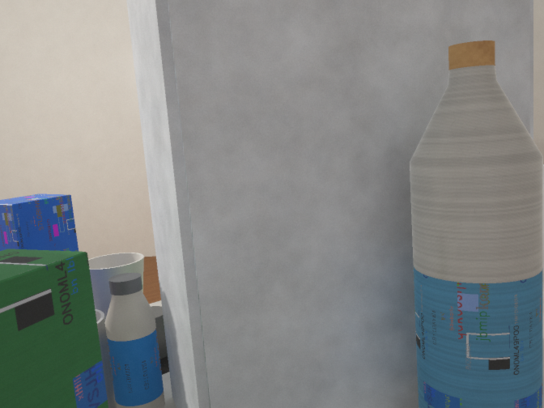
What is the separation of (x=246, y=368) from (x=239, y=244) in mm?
95

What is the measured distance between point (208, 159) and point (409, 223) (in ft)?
0.580

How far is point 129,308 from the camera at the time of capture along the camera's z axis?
1.568 ft

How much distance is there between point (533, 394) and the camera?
0.347 metres

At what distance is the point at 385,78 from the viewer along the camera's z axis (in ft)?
1.302

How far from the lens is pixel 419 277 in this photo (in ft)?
1.195

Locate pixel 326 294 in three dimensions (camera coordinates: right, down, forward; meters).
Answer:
(0.043, 0.071, 0.400)

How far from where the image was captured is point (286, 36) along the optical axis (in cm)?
36.4

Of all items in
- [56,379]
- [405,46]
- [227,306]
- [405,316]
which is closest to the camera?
[56,379]

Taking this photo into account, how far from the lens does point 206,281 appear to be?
1.193 ft

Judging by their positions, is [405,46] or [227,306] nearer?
[227,306]

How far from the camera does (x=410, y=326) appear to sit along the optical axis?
0.433 metres

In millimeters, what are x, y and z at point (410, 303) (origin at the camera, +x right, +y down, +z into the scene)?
(117, 84, 430)

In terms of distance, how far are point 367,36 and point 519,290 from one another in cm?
21.1

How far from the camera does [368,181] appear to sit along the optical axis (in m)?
0.402

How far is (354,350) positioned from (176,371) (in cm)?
17.1

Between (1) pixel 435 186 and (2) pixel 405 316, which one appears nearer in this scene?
(1) pixel 435 186
